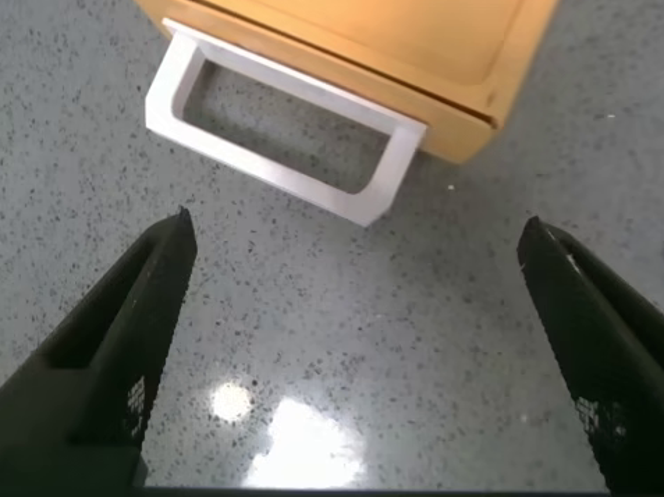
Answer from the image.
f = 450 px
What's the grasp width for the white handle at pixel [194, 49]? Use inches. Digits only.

2.2

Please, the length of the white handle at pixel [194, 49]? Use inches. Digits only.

5.7

